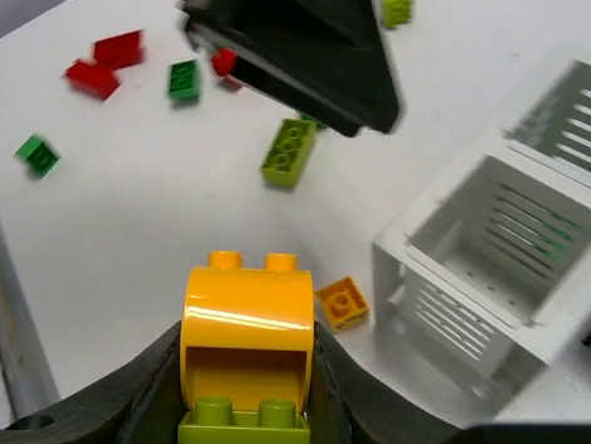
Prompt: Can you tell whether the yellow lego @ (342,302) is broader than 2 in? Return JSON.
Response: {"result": false}

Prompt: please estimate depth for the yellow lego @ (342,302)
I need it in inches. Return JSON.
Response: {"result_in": 15}

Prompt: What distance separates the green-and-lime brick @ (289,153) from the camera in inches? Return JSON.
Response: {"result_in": 18}

